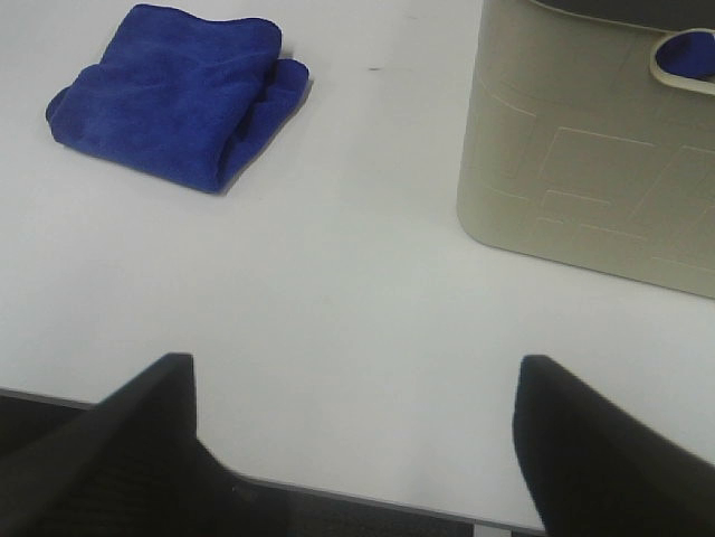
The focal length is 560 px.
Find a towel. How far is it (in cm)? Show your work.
Pixel: (187, 94)
Opposite edges: (100, 61), (282, 121)
Size in pixels = √((282 - 100)² + (121 - 61)²) = 192 px
Real size ≈ 15.8 cm
Depth = focal length · real size / size in pixels = 560 · 15.8 / 192 = 46.1 cm
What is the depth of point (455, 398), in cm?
33.0
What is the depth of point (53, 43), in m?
0.506
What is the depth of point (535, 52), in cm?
24.4
